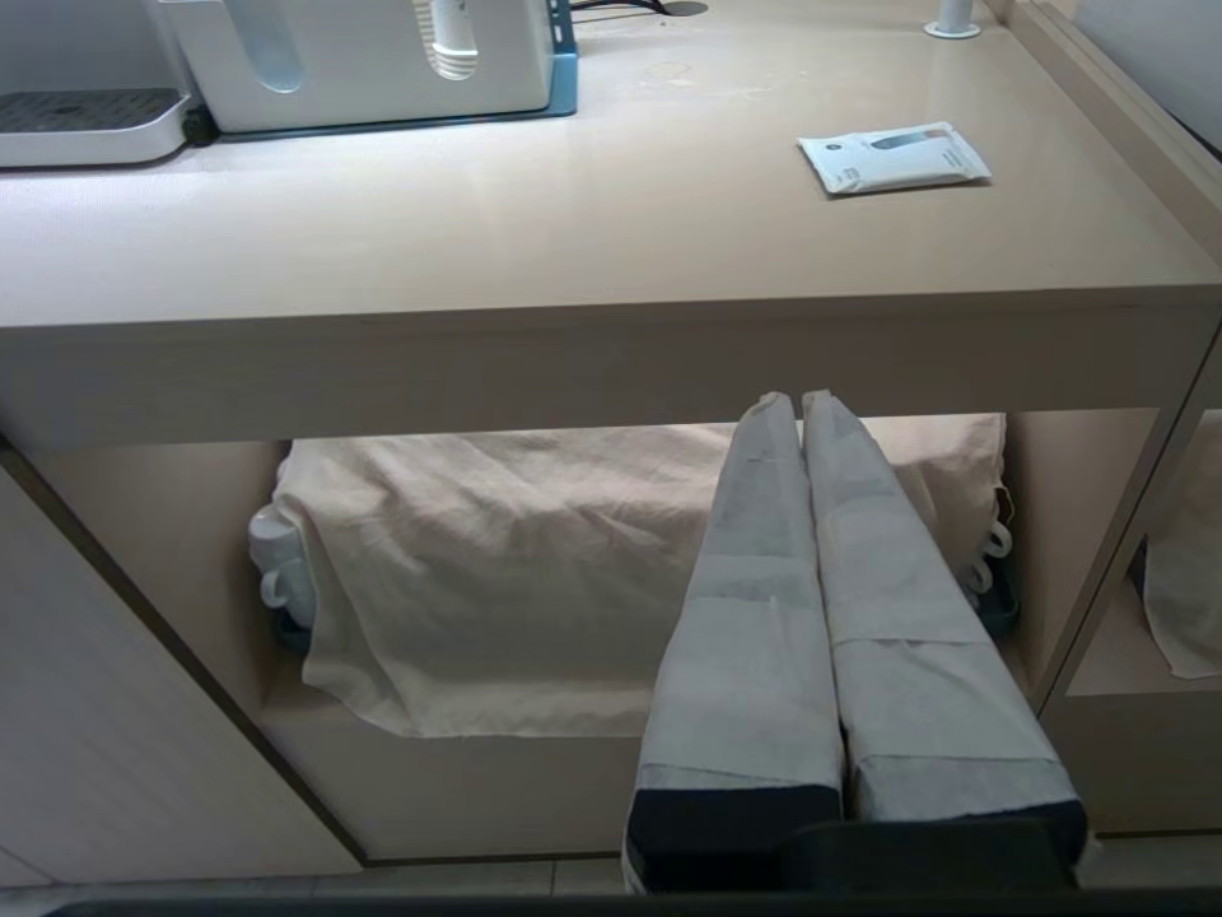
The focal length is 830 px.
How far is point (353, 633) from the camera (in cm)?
86.9
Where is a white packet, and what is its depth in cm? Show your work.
Position in the image: (910, 157)
Opposite edges: (814, 167), (973, 149)
Apparent size = √((973 - 814)² + (167 - 149)²) = 160 px
Real size ≈ 12.3 cm
Distance from the camera = focal length · real size / apparent size = 830 · 12.3 / 160 = 63.8 cm
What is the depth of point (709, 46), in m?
0.84
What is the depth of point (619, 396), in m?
0.55
